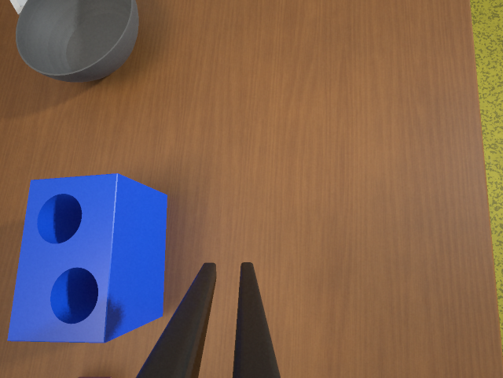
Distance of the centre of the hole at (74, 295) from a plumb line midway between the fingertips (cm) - 10 cm
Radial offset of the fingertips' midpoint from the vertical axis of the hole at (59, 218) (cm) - 12 cm
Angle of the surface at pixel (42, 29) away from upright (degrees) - 29°
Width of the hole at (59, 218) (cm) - 3 cm
